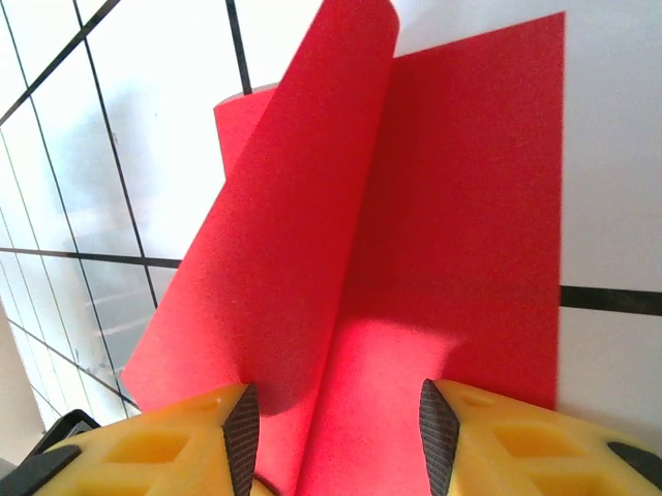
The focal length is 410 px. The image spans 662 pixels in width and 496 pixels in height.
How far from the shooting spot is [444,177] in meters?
0.080

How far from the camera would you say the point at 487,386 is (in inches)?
3.33

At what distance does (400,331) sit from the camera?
3.75 inches

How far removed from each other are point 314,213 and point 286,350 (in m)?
0.032

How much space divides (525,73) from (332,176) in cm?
3.8

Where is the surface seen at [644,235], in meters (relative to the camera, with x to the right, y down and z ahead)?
(0.048, -0.003, 0.062)

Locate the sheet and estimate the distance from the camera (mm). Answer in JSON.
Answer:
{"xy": [455, 208], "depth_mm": 79}

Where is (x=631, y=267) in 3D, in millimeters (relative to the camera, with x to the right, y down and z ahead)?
(48, 2, 64)

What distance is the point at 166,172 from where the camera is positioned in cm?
15.5

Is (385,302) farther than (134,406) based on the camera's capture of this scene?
No

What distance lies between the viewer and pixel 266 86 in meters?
0.107

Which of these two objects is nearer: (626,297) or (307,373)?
(626,297)

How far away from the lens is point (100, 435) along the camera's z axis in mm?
68

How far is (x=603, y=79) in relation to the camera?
60 millimetres

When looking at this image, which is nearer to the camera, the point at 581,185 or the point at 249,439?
the point at 581,185

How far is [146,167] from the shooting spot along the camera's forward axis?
0.165 m

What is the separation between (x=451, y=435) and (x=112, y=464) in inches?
2.21
